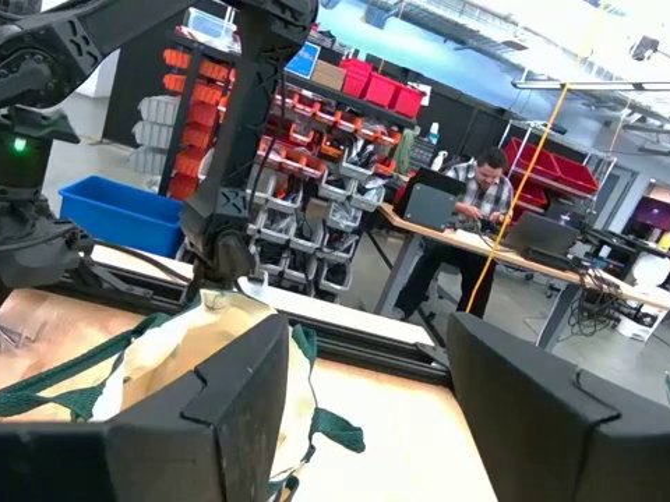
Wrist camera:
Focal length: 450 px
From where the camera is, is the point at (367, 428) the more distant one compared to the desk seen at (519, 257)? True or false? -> False.
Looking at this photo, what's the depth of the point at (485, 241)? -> Approximately 2.39 m.
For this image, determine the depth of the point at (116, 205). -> Approximately 2.27 m.
